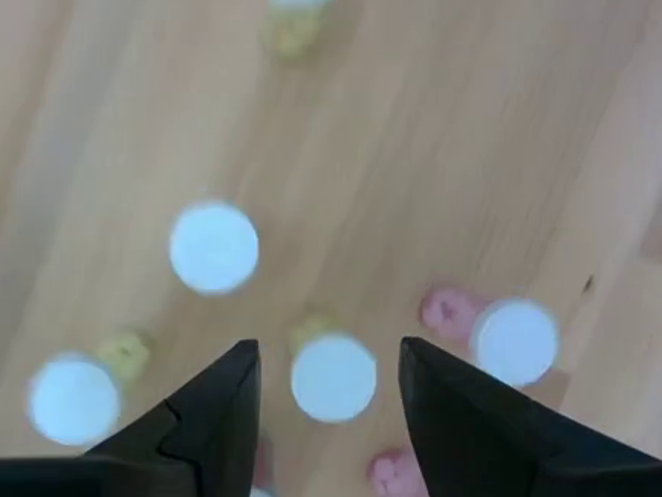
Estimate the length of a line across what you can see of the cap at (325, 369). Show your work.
Actual size: about 2.7 cm
Opposite edges: (291, 369), (376, 369)
Size in the image = 376 - 291 = 85 px
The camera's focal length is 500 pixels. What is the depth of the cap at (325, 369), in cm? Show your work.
Depth = focal length * actual size / size in the image = 500 * 2.7 / 85 = 15.9 cm
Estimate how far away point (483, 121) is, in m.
0.21
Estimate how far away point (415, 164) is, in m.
0.21
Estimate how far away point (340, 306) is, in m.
0.21
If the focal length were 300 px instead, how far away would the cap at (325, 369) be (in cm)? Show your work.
Depth = focal length * actual size / size in the image = 300 * 2.7 / 85 = 9.5 cm
